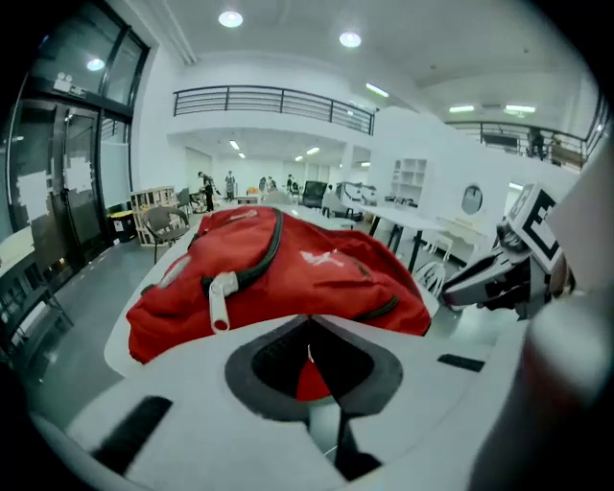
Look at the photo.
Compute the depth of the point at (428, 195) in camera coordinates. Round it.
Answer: 2.6 m
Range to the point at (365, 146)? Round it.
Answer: 4.0 m
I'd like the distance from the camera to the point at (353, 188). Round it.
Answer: 3.7 m
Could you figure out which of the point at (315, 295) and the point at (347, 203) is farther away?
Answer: the point at (347, 203)
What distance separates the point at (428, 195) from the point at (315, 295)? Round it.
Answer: 3.8 m
